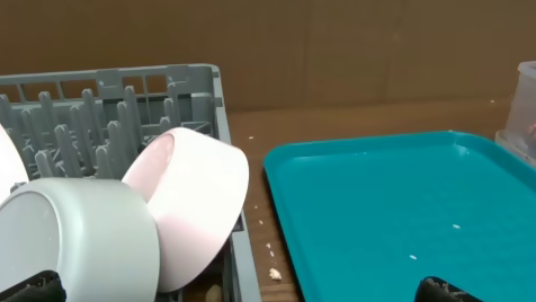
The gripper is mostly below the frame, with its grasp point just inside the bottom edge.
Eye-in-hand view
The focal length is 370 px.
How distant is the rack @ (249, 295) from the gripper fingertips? 0.080 meters
